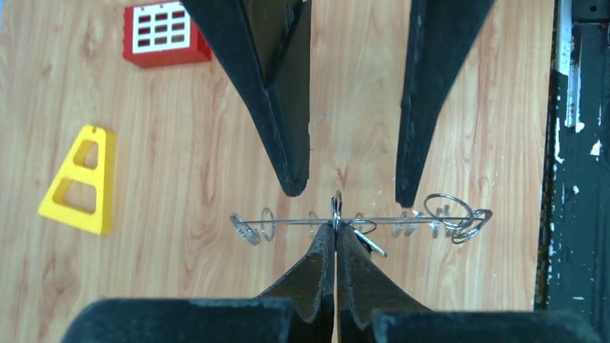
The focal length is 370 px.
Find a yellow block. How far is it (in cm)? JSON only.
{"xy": [93, 222], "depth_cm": 43.5}
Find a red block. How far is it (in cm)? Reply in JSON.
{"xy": [163, 40], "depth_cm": 41.3}
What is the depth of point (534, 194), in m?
0.363
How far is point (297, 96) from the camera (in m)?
0.118
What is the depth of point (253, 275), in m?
0.411
